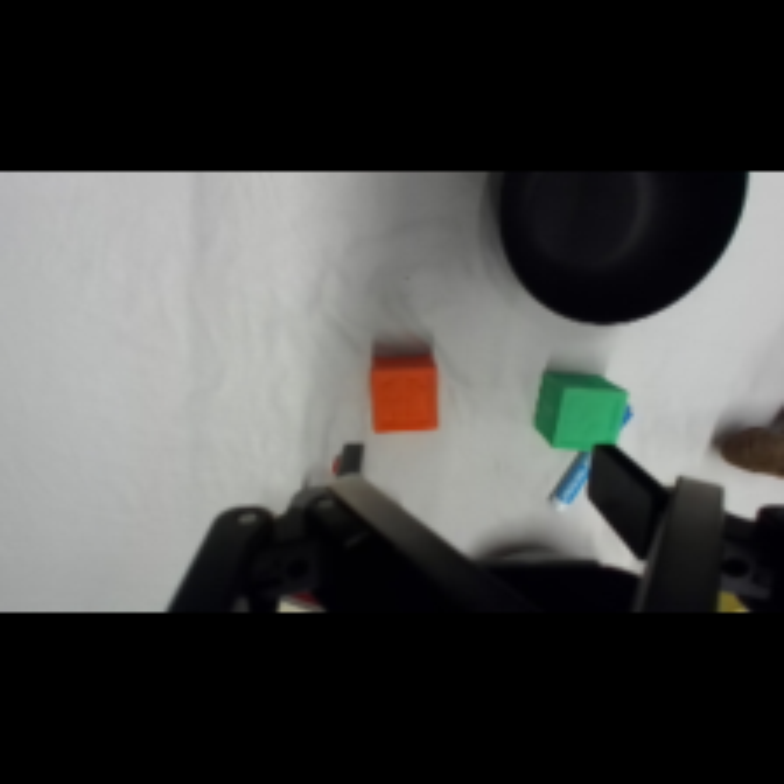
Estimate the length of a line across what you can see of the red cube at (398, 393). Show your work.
Real size ≈ 5.3 cm
Edges: (372, 393), (435, 393)
Size in pixels = 435 − 372 = 63 px
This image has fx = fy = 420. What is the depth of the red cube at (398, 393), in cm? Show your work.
Distance = focal length × real size / size in pixels = 420 × 5.3 / 63 = 35.3 cm
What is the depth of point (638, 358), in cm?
39.9
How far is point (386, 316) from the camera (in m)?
0.38
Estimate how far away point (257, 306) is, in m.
0.38
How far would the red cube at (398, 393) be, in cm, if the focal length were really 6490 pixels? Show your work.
Distance = focal length × real size / size in pixels = 6490 × 5.3 / 63 = 546.0 cm
